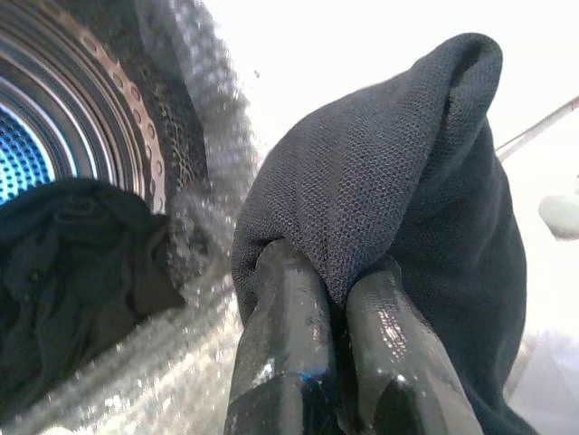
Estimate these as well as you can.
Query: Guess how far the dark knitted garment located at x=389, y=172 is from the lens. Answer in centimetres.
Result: 7.4 cm
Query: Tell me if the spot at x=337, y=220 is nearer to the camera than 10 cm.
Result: yes
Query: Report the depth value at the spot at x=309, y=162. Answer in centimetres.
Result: 8.6 cm
